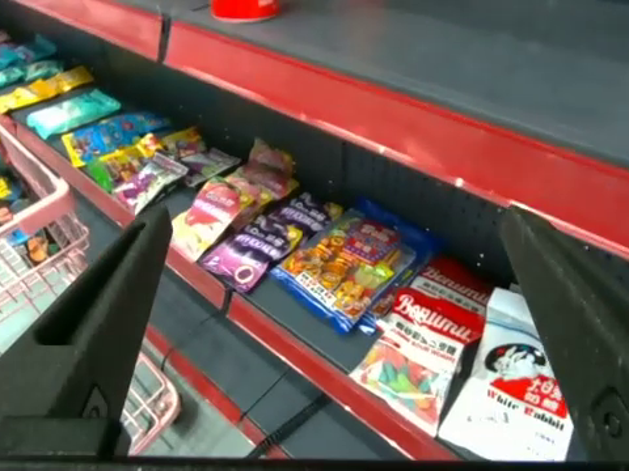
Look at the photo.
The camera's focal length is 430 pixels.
the candy bags at (x=342, y=268) z distance from camera	68.1 cm
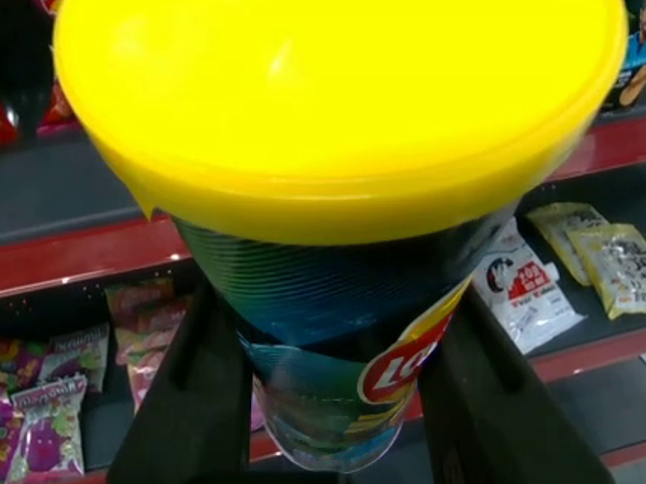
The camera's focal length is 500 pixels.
the point at (x=593, y=336) z distance from camera	77.7 cm
